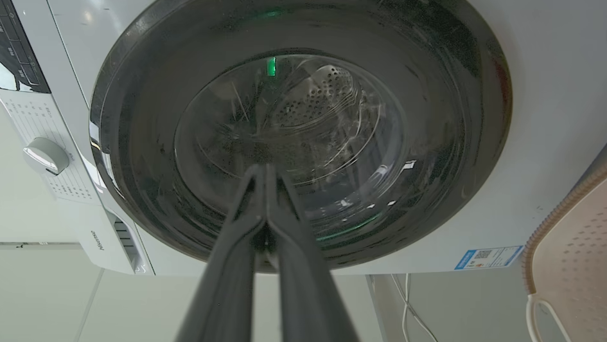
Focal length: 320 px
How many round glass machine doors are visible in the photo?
There is one round glass door.
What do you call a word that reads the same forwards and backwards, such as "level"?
It is called a palindrome.
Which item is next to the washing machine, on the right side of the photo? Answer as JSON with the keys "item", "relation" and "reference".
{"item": "pinkish basket with small holes", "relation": "next to", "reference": "washing machine"}
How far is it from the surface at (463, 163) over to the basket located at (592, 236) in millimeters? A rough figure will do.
207 mm
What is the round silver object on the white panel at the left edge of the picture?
A control knob
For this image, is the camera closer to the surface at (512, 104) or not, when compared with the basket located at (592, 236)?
yep
